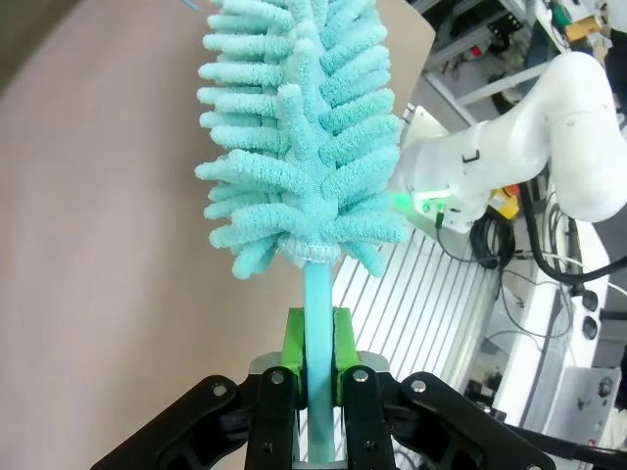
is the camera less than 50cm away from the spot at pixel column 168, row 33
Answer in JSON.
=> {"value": true}
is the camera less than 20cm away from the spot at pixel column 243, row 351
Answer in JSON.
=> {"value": false}
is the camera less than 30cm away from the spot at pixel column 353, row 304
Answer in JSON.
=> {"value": false}
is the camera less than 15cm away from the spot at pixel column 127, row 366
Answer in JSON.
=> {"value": false}
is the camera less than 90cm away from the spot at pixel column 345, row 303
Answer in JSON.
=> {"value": true}
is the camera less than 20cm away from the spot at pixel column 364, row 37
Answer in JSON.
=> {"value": true}
